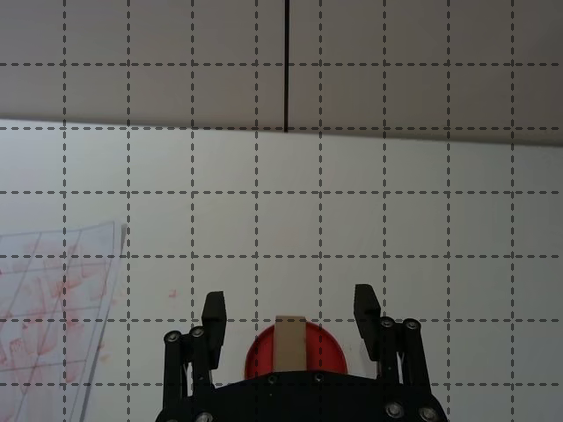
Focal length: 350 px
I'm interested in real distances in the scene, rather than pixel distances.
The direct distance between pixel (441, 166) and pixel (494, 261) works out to 11.5 cm.
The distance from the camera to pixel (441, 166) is 36.1 cm.
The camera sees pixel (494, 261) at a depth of 29.1 cm.
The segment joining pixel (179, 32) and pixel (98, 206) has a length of 20.0 cm.
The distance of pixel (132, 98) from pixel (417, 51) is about 33.0 cm.
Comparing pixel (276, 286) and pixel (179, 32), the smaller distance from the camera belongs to pixel (276, 286).
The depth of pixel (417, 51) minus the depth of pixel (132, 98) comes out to -6.1 cm.
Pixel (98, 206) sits 31.1 cm from the camera.
